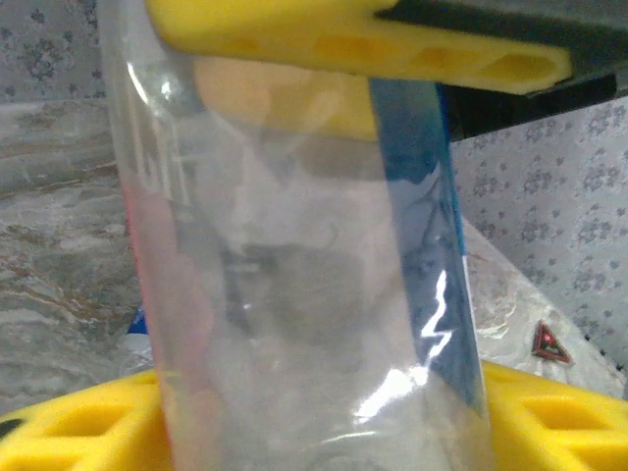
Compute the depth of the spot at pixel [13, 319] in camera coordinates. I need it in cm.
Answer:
28.1
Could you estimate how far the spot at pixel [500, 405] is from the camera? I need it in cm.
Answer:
6.8
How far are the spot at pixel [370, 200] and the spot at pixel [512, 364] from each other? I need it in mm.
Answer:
500
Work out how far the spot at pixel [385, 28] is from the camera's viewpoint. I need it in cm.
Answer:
4.4
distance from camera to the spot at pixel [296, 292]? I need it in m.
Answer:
0.061
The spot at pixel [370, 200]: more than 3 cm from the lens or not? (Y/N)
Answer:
Y
